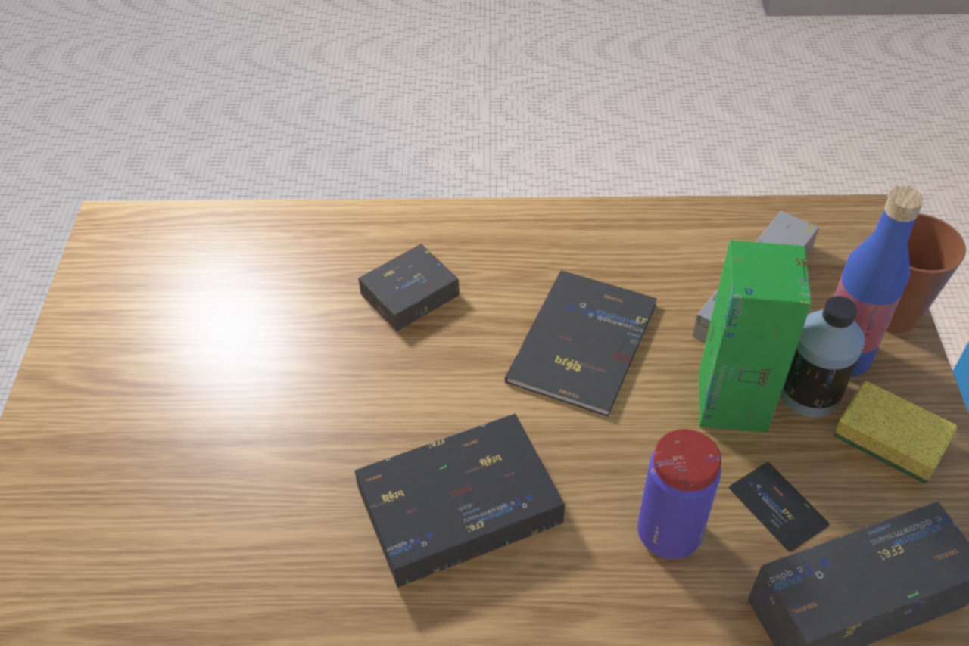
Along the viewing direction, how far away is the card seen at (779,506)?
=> 99.3 cm.
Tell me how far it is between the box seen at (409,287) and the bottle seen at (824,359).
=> 45.0 cm.
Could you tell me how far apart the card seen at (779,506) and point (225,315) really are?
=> 63.4 cm.
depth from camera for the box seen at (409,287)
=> 115.1 cm.
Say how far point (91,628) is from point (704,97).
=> 225.5 cm.
